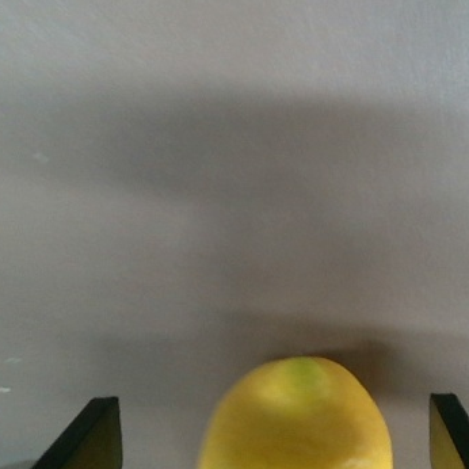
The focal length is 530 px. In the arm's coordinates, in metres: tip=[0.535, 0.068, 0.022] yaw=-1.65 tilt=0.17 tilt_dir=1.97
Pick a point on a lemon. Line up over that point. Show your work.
Lemon: at (296, 454)
Spot straight below the gripper: (275, 404)
Gap right in the picture ≈ 0.011 m
Gap up in the picture ≈ -0.001 m
Picture right, in the arm's axes = (cos(yaw), sin(yaw)) = (cos(-1.65), sin(-1.65)) = (-0.079, -0.997)
Picture up, in the arm's axes = (-sin(yaw), cos(yaw)) = (0.997, -0.079)
Move = gap right * picture right + gap up * picture up = 0.011 * (-0.079, -0.997) + (-0.001) * (0.997, -0.079) = (-0.002, -0.011) m
Target = tip + move = (0.535, 0.068) + (-0.002, -0.011) = (0.533, 0.057) m
Distance to move = sqrt((-0.002)^2 + (-0.011)^2) = 0.011 m
Lined up before moving (within 0.02 m)? 0.011 < 0.02, so yes
